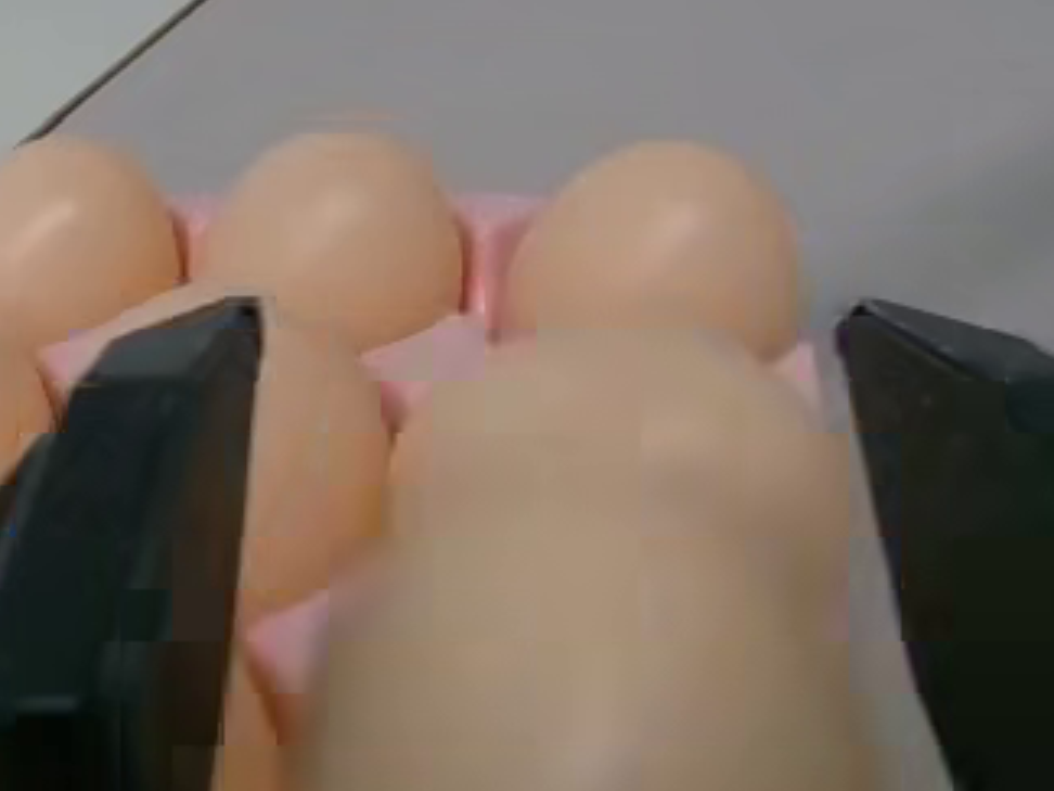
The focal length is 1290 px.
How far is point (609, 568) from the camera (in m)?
0.10
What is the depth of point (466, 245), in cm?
19.1
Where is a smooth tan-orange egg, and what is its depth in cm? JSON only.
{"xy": [668, 235], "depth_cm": 16.7}
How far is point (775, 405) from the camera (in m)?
0.13
